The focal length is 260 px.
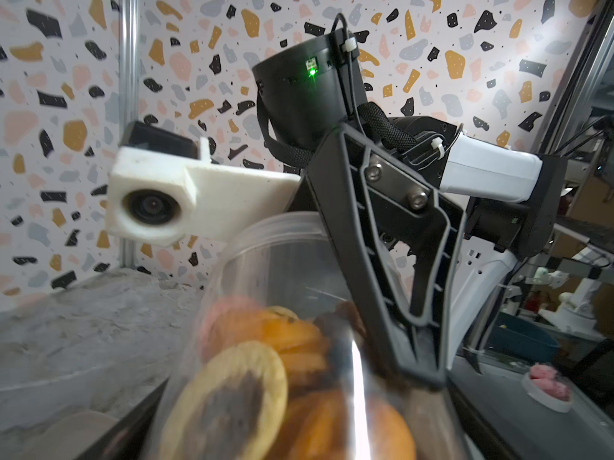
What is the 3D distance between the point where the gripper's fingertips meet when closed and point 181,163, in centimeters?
10.1

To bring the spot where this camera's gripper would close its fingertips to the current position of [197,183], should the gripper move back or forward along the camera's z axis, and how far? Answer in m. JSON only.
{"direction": "forward", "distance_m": 0.025}

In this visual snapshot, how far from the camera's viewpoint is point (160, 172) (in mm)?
109

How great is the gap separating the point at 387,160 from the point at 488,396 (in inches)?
27.41

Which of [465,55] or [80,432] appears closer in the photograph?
[80,432]

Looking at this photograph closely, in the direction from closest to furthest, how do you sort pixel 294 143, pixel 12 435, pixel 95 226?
pixel 294 143
pixel 12 435
pixel 95 226

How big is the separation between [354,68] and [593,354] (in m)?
1.333

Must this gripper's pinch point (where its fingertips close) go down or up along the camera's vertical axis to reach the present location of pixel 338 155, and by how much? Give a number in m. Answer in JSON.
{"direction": "up", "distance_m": 0.078}

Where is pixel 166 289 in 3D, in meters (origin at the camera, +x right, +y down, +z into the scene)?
(-0.372, 0.150, 0.688)

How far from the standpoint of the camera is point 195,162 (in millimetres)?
119

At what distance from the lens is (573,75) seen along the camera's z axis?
555mm

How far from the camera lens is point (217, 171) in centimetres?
11.8

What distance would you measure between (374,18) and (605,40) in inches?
18.05

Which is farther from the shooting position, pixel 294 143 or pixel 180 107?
pixel 180 107

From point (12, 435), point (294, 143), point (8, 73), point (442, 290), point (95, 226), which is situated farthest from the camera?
point (95, 226)

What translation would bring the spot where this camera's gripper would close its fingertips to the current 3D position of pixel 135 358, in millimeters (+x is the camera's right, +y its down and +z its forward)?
(-313, 165, 374)

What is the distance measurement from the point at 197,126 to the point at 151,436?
74.5 cm

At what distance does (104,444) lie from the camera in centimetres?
6.0

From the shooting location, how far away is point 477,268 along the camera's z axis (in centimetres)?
36.4

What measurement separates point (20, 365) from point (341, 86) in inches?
23.92

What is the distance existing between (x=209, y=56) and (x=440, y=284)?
2.536ft

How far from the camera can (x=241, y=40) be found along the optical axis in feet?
2.131

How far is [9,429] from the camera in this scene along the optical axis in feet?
1.076

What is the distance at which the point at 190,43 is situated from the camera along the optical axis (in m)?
0.664

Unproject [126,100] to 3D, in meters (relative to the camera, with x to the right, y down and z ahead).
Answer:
(-0.463, -0.310, 0.687)

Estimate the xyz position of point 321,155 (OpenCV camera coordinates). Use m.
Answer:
(0.006, -0.026, 0.097)

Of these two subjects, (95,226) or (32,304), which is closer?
(32,304)
